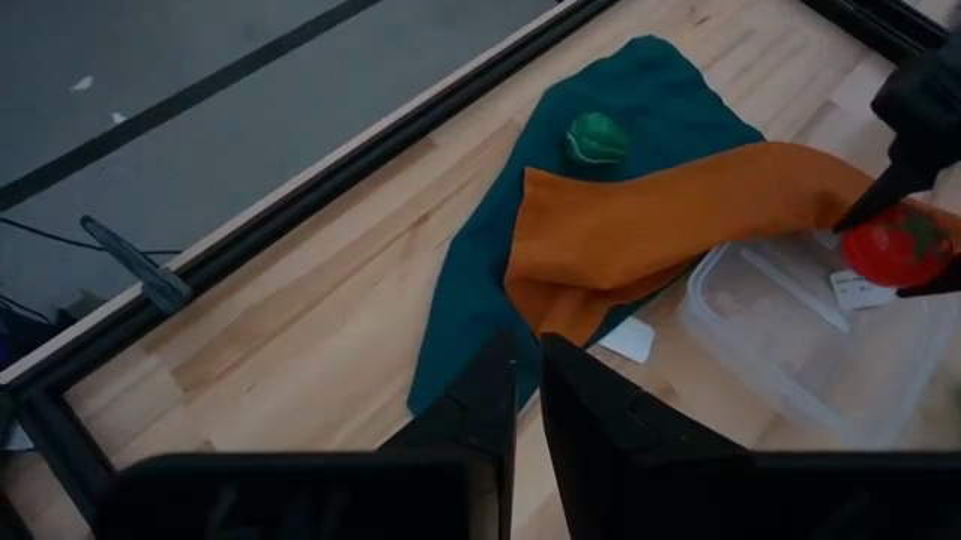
Operator: Is pulling the red tomato located at [898, 248] to the right in the photo a way to move it away from the bright green toy fruit located at [595, 135]?
Robot: yes
Operator: Would pushing the red tomato located at [898, 248] away from the bright green toy fruit located at [595, 135] send it rightward in this image?
Robot: yes
Operator: Suppose you tipped the photo onto its side so its top edge faced right. Which of the bright green toy fruit located at [595, 135] or the red tomato located at [898, 248] would sit nearer the right edge?
Robot: the bright green toy fruit
